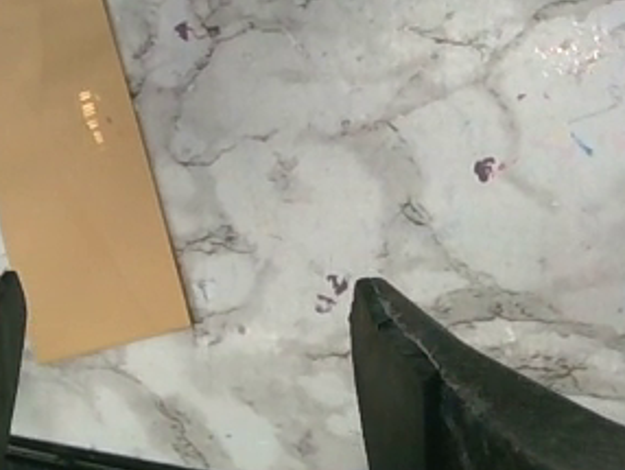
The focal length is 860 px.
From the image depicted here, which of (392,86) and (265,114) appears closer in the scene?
(392,86)

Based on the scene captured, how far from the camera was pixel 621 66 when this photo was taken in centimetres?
31.1

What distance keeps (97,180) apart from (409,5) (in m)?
0.177

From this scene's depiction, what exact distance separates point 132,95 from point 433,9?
0.153m

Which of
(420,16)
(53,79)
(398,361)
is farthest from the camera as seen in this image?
(53,79)

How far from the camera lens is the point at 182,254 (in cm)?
40.5

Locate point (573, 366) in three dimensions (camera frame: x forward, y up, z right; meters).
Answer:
(0.331, -0.048, 0.096)

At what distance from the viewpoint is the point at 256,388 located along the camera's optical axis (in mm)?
395

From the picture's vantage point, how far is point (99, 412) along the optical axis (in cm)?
44.0

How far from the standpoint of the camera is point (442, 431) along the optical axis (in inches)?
3.51

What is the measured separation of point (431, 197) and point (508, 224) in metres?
0.031

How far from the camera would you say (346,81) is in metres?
0.358

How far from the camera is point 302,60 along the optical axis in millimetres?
365

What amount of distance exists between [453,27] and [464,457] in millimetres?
276

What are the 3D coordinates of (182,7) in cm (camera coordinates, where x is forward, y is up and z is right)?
(38.9, 10.5, -6.0)

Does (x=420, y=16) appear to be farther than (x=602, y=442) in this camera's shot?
Yes

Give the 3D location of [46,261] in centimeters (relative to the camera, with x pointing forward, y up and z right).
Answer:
(44.2, -1.4, -14.0)

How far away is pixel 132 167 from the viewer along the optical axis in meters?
0.409

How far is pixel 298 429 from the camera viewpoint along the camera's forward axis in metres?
0.388

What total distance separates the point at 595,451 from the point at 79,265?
0.381 m

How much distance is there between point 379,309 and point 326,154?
24.0 centimetres

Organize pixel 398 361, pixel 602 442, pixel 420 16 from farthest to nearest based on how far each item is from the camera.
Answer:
1. pixel 420 16
2. pixel 398 361
3. pixel 602 442
